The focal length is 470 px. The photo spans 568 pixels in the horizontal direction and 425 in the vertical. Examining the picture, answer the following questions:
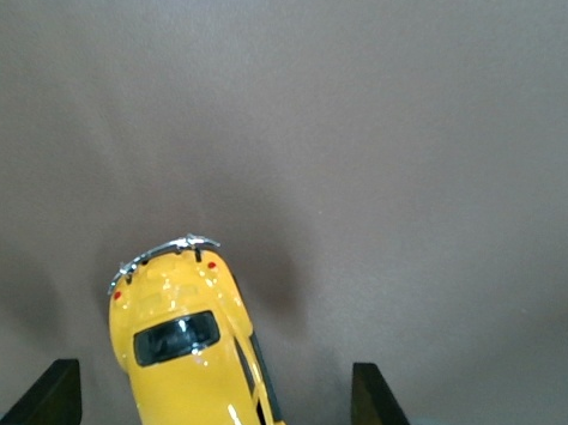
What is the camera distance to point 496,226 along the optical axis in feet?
0.619

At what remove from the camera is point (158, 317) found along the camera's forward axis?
14.4 cm

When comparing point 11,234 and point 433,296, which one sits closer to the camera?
point 11,234

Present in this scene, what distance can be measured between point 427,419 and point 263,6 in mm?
173

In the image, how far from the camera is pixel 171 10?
15.7 cm

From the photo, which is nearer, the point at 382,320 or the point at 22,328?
the point at 22,328

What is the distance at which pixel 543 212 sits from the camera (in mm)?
191

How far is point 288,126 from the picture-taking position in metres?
0.169

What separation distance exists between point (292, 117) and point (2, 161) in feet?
0.337

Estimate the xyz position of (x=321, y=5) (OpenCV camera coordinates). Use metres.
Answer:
(0.013, -0.074, 0.166)

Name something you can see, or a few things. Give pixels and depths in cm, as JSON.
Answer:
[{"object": "car", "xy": [194, 382], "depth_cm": 14.2}]

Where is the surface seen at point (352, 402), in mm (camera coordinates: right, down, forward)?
(22, 60, 149)

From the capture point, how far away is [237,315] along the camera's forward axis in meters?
0.154

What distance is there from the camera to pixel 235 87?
16.4cm

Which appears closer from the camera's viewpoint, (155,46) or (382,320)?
(155,46)

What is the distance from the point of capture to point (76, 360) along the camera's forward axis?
14.5 cm

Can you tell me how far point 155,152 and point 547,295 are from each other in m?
0.166

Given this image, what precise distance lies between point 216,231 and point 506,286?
0.389 ft
